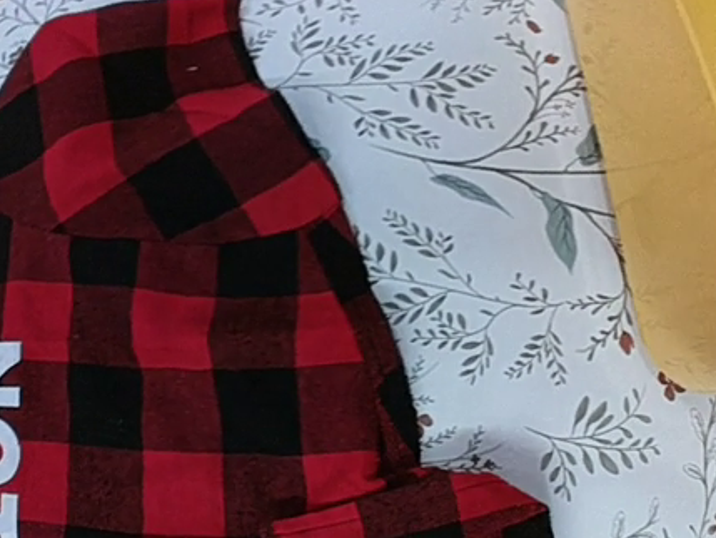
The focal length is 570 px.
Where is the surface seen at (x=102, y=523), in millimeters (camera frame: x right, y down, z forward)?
(-114, 112, 218)

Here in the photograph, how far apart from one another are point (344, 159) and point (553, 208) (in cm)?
10.3

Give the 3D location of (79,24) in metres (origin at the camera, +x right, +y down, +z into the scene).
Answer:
(-0.143, -0.129, 0.254)

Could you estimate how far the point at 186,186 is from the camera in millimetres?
254

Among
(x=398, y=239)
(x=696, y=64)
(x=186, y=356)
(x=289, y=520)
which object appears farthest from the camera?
(x=398, y=239)

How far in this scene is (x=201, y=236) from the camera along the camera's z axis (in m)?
0.256

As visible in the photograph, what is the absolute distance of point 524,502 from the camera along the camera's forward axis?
0.206 metres

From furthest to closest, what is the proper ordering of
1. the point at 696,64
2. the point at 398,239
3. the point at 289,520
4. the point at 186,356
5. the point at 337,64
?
1. the point at 337,64
2. the point at 398,239
3. the point at 186,356
4. the point at 289,520
5. the point at 696,64

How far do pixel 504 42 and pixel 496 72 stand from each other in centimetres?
2.2

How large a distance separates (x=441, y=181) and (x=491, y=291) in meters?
0.058

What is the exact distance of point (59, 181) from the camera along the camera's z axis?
0.805 ft

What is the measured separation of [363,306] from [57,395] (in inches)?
5.79

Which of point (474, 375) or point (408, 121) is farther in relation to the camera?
point (408, 121)

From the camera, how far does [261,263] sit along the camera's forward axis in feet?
0.836

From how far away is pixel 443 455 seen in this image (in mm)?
235

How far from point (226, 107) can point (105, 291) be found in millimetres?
102

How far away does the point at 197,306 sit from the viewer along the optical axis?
9.61 inches

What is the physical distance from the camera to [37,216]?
0.815ft

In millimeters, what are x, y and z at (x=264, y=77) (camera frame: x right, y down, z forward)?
(-48, -101, 286)

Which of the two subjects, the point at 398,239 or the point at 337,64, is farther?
the point at 337,64

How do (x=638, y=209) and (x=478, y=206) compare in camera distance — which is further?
(x=478, y=206)

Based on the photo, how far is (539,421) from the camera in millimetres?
237

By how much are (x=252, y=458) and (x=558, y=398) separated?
13.7cm
